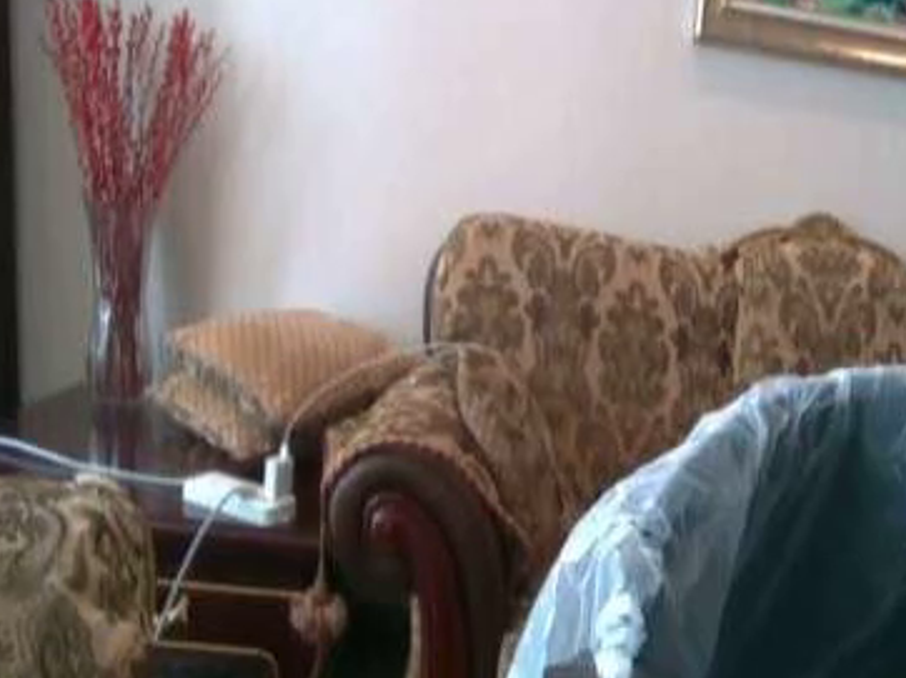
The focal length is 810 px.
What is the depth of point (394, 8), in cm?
220.2
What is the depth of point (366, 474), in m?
1.42
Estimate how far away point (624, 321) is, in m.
2.04
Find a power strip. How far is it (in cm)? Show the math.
Position in the image: (249, 506)
Endpoints: (184, 483), (291, 516)
Span in the image = √((291 − 184)² + (516 − 483)²) = 112 px
True span ≈ 21.8 cm
Distance = focal length × true span / span in the image = 810 × 21.8 / 112 = 157.7 cm
